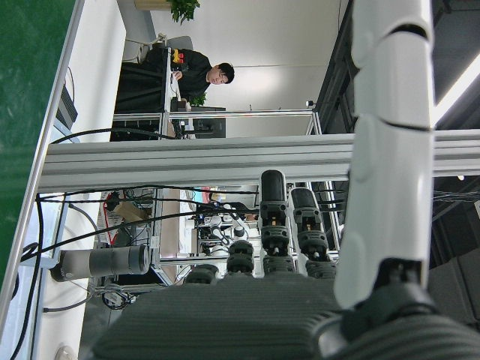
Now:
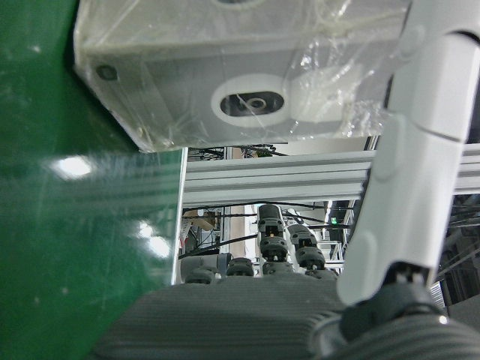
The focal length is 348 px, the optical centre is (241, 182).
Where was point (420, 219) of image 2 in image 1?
moved
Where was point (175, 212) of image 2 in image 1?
[23, 188]
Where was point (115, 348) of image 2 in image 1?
on the gripper
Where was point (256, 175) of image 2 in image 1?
[145, 158]
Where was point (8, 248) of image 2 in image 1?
out of view
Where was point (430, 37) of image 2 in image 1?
moved
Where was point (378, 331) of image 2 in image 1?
on the gripper
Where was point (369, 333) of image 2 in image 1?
on the gripper
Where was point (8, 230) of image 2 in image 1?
out of view
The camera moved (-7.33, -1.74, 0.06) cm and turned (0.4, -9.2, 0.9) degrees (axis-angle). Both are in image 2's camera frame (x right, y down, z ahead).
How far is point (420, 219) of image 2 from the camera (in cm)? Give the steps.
In image 1: it moved, so can't triangulate
Depth by eye ~ 6.6 cm
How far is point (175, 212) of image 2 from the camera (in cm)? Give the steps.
In image 1: (23, 188)
Lens distortion: small
Without the rotation = (23, 188) rotated by (-0.4, 9.2, -0.9) degrees = (94, 193)
Disparity in x = 94 - 175 = -81 px
Pixels from centre = 94 - 241 = -147 px
Depth = (focal length * move right - pixels from centre * move ahead) / disparity = (348 * (-7.33) - (-147) * 0.06) / (-81) = (-2550.84 - (-8.82)) / (-81) = -2542.02 / (-81) = 31.4 cm
